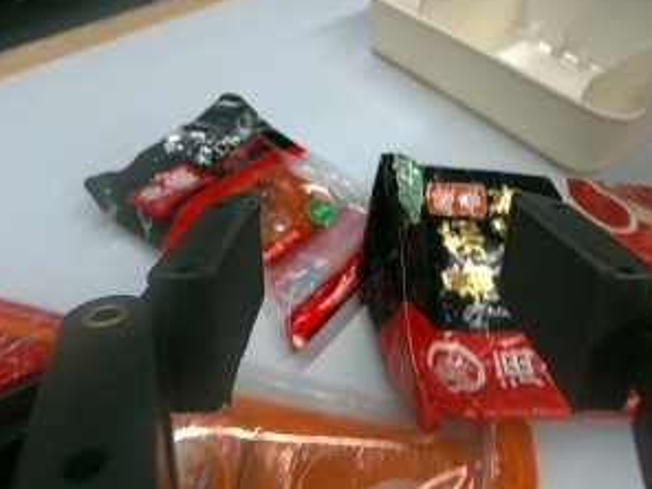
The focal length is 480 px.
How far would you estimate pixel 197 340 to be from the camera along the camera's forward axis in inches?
2.89

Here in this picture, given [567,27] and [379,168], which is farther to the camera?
[567,27]

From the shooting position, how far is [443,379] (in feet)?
0.63

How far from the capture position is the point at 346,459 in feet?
0.57

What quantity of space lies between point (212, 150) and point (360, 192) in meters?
0.09

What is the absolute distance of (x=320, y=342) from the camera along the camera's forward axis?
8.87 inches

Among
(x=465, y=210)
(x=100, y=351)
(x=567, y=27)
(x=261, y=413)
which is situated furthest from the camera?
(x=567, y=27)

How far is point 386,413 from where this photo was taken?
0.20 metres

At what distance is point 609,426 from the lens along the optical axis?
0.20m

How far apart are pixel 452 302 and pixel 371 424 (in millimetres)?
68

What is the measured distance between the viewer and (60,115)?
0.33 m

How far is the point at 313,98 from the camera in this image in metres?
0.35

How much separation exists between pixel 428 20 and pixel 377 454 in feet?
0.92

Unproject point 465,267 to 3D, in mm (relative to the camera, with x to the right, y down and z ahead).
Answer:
(70, 11, 234)

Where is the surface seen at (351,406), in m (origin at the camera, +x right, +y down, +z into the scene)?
(0.011, 0.070, 0.205)

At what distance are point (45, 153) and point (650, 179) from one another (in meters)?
0.39

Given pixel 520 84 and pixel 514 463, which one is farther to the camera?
pixel 520 84
